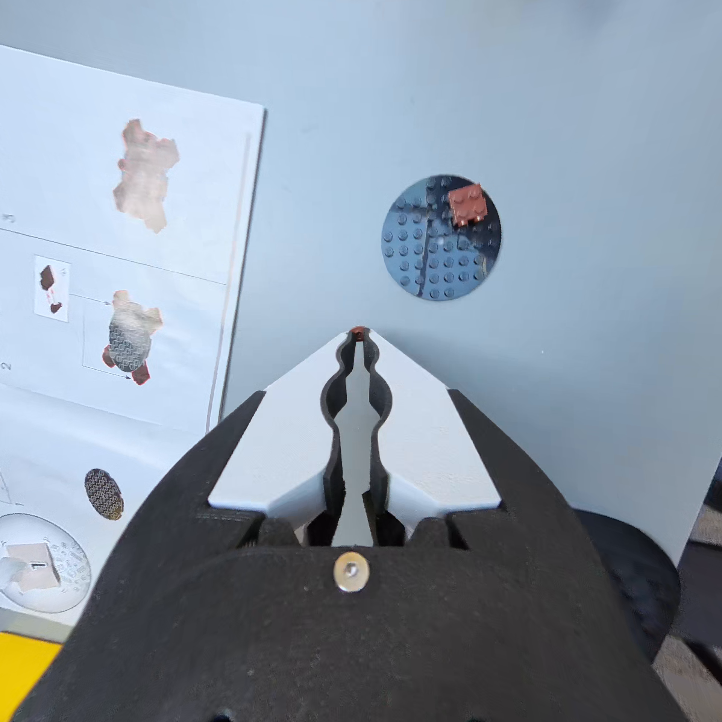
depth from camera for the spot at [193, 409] Around 197 millimetres.
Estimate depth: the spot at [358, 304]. Around 178 millimetres.
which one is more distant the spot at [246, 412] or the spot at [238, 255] The spot at [238, 255].
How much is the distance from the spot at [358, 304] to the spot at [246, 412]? Around 107 millimetres.
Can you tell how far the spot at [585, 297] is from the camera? Around 168 millimetres.
